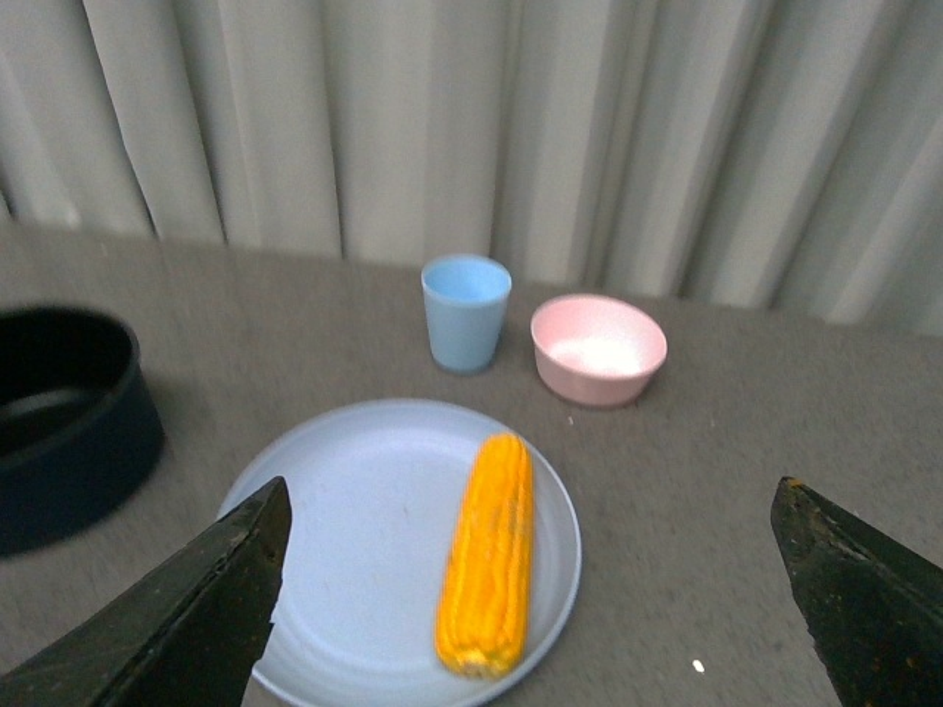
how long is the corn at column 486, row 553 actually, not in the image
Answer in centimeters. Taking its longest dimension, the corn at column 486, row 553 measures about 15.4 cm.
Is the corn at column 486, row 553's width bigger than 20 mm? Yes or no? Yes.
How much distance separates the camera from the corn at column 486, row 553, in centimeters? The corn at column 486, row 553 lies at roughly 33.0 cm from the camera.
